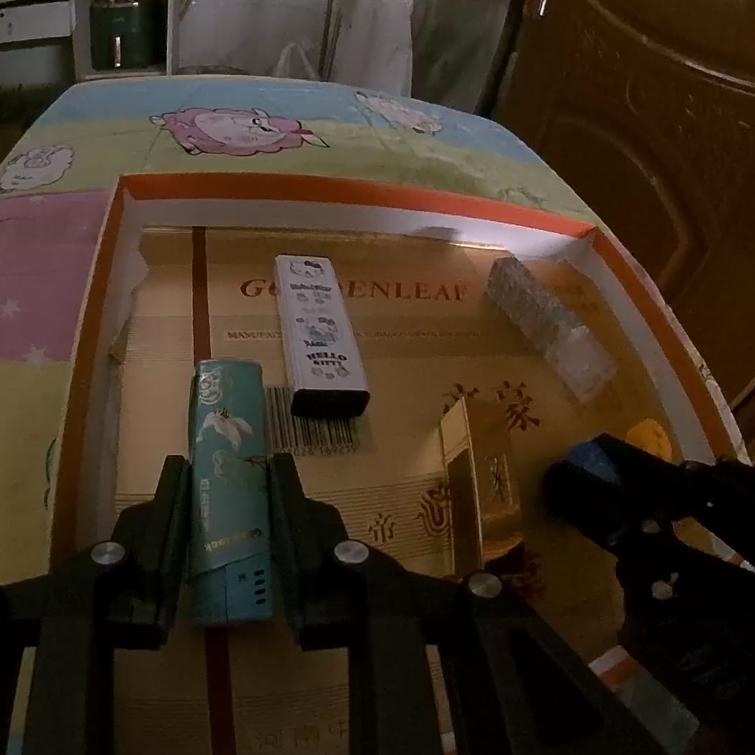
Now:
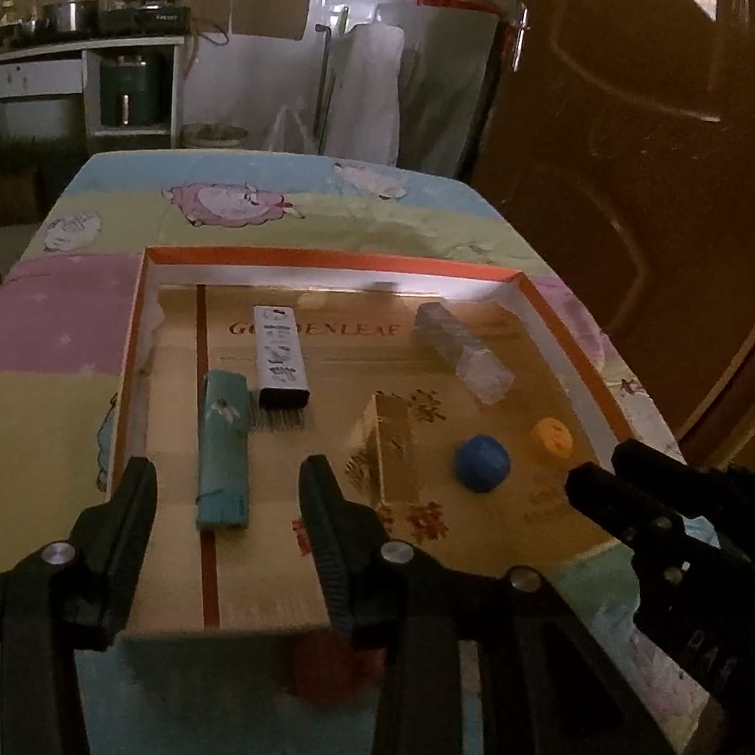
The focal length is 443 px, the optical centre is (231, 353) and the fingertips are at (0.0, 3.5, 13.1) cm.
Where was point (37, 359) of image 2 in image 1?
out of view
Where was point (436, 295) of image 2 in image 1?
[501, 248]
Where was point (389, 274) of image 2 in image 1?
[444, 217]
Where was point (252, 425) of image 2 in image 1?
[278, 446]
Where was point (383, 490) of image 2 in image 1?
[482, 542]
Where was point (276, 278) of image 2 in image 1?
[302, 218]
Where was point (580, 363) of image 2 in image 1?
[668, 343]
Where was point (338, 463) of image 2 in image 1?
[408, 502]
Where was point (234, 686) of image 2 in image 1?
out of view
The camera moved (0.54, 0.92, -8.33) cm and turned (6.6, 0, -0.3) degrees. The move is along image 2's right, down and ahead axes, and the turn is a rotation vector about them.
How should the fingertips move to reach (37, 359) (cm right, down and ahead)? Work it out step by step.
Match in image 1: out of view, so can't triangulate
Depth by eye ≈ 24.3 cm
Right of the camera ≈ -11.4 cm
Down from the camera ≈ 0.3 cm
From the fingertips = (right, down, depth) - fingertips = (-11.4, 0.3, 24.3) - (0.0, 3.5, 13.1) = (-11.4, -3.2, 11.2) cm
Between the fingers? no
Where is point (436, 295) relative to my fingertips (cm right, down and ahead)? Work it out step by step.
Match in image 1: (501, 248)
Lens distortion: too large to triangulate
Depth by eye ≈ 31.3 cm
Right of the camera ≈ 15.8 cm
Down from the camera ≈ -4.5 cm
From the fingertips = (right, down, depth) - fingertips = (15.8, -4.5, 31.3) - (0.0, 3.5, 13.1) = (15.8, -8.0, 18.2) cm
Between the fingers? no
